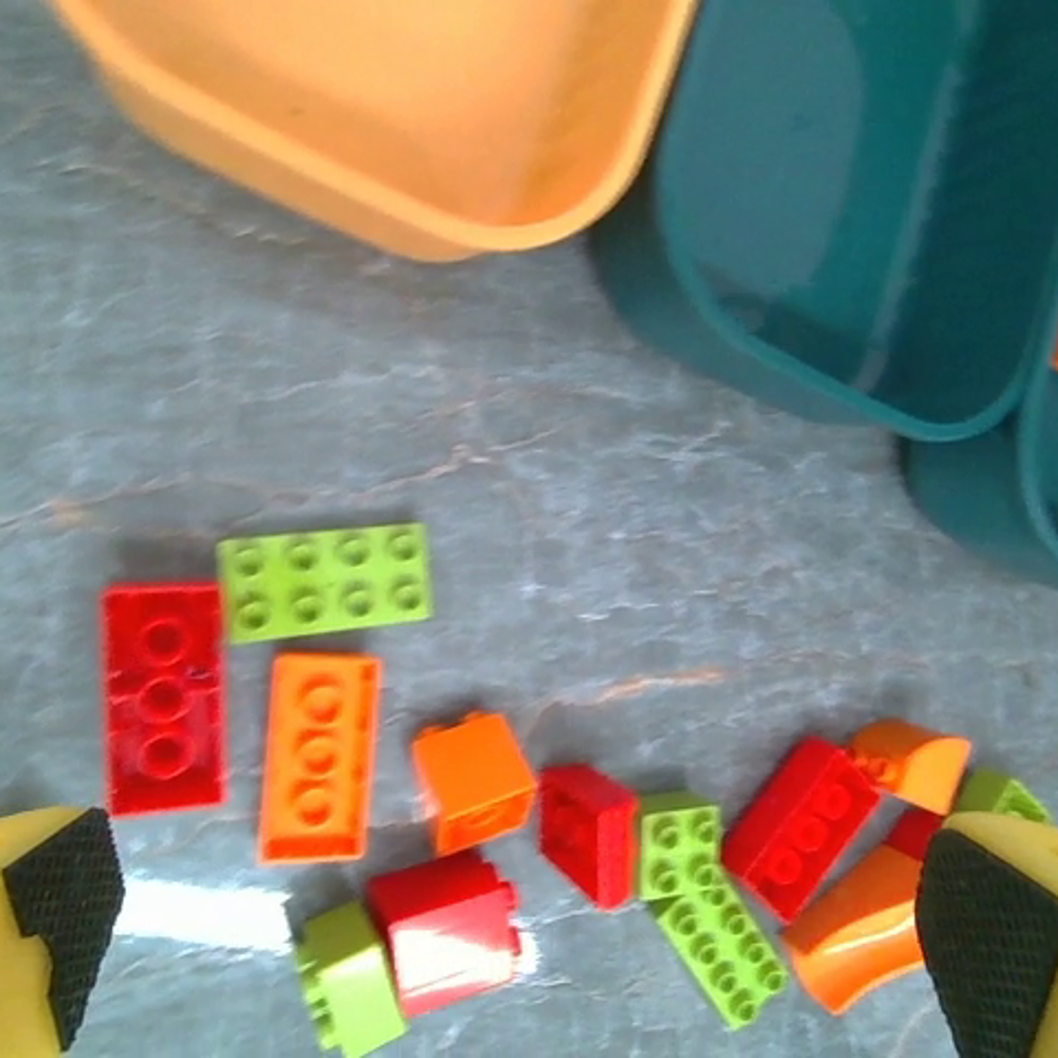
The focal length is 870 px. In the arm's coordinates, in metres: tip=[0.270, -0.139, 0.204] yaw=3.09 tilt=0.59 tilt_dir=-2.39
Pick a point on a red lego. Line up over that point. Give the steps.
Red lego: pixel (162, 695)
Where the gripper would land: (266, 630)
Gap right in the picture ≈ -0.030 m
Gap up in the picture ≈ -0.015 m
Picture right, in the arm's axes = (cos(yaw), sin(yaw)) = (cos(3.09), sin(3.09)) = (-0.999, 0.052)
Picture up, in the arm's axes = (-sin(yaw), cos(yaw)) = (-0.052, -0.999)
Move = gap right × picture right + gap up × picture up = -0.030 × (-0.999, 0.052) + (-0.015) × (-0.052, -0.999) = (0.031, 0.013) m
New position = tip + move = (0.270, -0.139) + (0.031, 0.013) = (0.301, -0.126) m
Length of the move = √(0.031² + 0.013²) = 0.034 m
Lined up to begin with (within 0.02 m)? 0.034 ≥ 0.02, so no
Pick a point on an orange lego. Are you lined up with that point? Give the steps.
Orange lego: pixel (316, 757)
Where the gripper would land: (266, 630)
Gap right in the picture ≈ 0.015 m
Gap up in the picture ≈ -0.041 m
Picture right, in the arm's axes = (cos(yaw), sin(yaw)) = (cos(3.09), sin(3.09)) = (-0.999, 0.052)
Picture up, in the arm's axes = (-sin(yaw), cos(yaw)) = (-0.052, -0.999)
Move = gap right × picture right + gap up × picture up = 0.015 × (-0.999, 0.052) + (-0.041) × (-0.052, -0.999) = (-0.013, 0.042) m
New position = tip + move = (0.270, -0.139) + (-0.013, 0.042) = (0.257, -0.097) m
Length of the move = √((-0.013)² + 0.042²) = 0.044 m
Lined up (within 0.02 m)? 0.044 ≥ 0.02, so no
